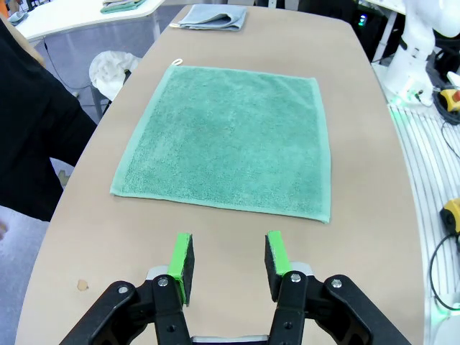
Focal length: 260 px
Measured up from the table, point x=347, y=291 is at 23 cm.
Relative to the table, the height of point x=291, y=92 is 0 cm.
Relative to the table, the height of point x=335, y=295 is 23 cm.
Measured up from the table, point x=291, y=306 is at 24 cm.
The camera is 34 cm above the table.
